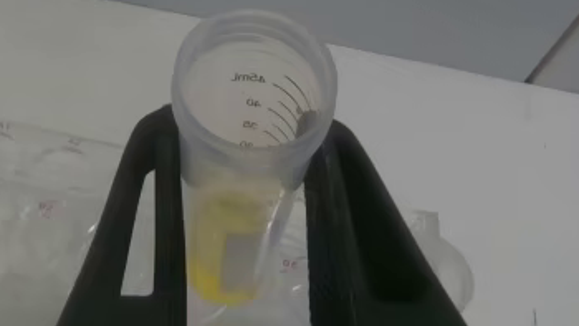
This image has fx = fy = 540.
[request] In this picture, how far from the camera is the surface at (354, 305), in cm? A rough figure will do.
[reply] approximately 8 cm
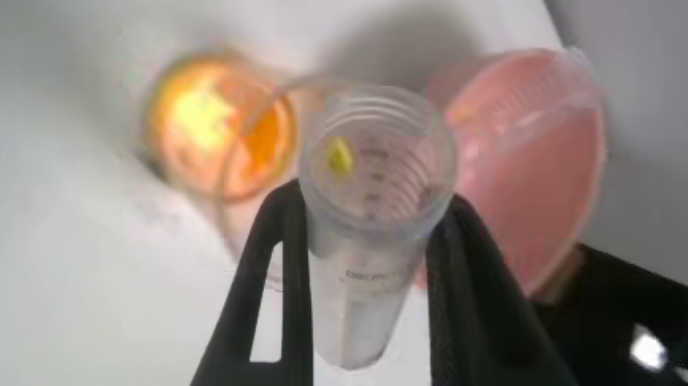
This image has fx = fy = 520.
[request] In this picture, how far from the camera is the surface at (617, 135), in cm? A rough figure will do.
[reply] approximately 45 cm
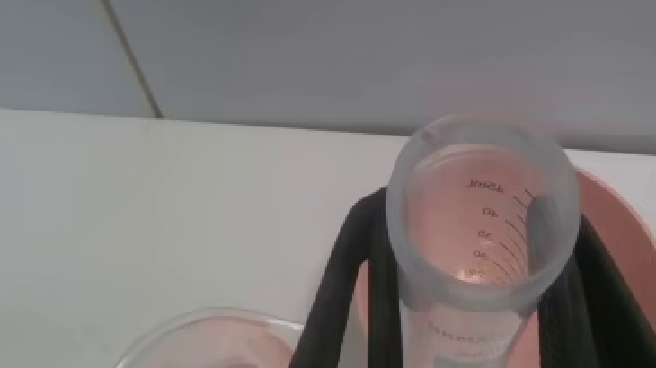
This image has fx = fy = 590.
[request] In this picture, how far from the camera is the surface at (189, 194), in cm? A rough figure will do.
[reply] approximately 38 cm
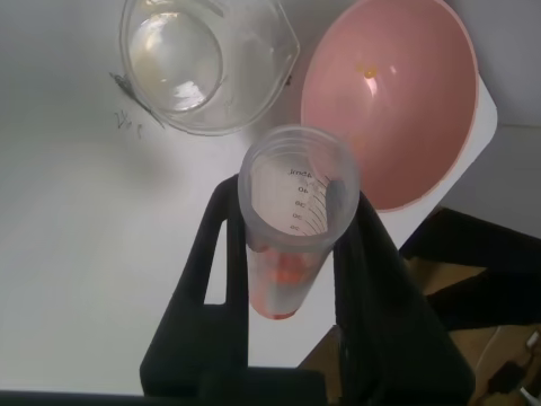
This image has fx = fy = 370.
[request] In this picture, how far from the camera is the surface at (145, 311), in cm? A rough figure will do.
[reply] approximately 30 cm
